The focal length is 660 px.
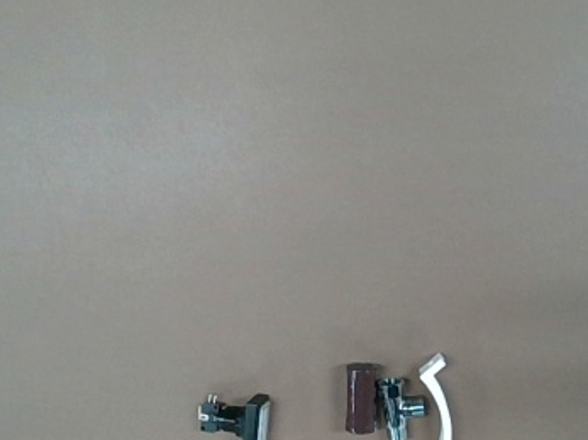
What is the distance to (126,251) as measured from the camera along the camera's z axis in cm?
62.2

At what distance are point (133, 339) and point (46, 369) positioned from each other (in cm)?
9.2

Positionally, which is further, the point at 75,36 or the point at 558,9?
the point at 75,36

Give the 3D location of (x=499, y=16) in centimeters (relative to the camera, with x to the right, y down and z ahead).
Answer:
(17.9, -17.7, 58.6)

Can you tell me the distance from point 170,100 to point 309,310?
22.8 cm

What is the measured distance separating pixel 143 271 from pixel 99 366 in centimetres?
10.3

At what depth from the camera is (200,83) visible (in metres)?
0.61

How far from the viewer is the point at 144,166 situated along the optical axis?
61.9 centimetres

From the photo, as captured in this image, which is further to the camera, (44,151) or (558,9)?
(44,151)

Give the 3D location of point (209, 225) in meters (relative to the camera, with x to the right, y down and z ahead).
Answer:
(-0.078, 0.007, 0.615)

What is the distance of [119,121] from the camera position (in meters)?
0.62

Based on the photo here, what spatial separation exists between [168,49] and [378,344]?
32.8 cm

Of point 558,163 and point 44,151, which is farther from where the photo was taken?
point 44,151

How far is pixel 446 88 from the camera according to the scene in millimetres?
592

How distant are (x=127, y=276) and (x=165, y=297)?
0.04 m

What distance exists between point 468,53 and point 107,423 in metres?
0.48

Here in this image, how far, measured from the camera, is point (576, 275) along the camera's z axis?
1.915 feet

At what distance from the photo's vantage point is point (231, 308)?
614mm

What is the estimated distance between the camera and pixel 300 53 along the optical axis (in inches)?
23.72

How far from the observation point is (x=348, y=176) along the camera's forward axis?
60.2cm

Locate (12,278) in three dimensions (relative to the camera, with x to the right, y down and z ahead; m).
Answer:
(-0.266, 0.057, 0.633)
